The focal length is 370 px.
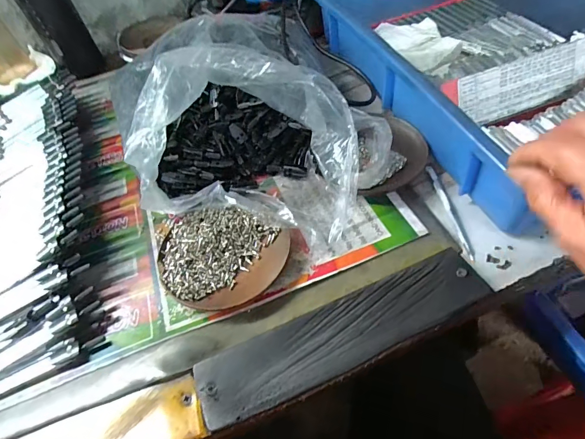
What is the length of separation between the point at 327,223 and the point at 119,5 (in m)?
0.494

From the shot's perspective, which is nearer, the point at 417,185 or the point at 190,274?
the point at 190,274

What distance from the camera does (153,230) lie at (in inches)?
14.48

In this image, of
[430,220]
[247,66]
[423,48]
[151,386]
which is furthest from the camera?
[423,48]

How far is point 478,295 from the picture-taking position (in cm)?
28.1

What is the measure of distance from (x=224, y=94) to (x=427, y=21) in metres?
0.313

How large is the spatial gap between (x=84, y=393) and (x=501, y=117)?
0.443 meters

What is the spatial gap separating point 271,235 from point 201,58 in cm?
15.6

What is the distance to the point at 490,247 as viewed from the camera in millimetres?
316

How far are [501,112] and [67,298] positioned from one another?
0.435 m

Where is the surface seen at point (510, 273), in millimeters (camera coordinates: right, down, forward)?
(175, 43, 298)

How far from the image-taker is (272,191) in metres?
0.382

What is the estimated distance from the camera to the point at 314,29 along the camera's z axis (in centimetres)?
54.8

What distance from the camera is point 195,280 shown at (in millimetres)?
308

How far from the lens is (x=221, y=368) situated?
0.269 meters

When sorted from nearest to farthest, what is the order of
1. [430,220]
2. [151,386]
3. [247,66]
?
[151,386] → [247,66] → [430,220]

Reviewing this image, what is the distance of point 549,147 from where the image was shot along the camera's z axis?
0.198 meters

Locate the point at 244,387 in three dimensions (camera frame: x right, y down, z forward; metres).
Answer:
(-0.033, 0.118, 0.259)

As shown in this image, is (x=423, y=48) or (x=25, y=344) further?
(x=423, y=48)

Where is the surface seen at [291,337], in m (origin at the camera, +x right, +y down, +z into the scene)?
(-0.001, 0.088, 0.275)

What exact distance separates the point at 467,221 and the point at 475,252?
0.034m

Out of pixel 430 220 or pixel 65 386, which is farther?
pixel 430 220

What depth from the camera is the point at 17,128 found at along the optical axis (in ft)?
1.482
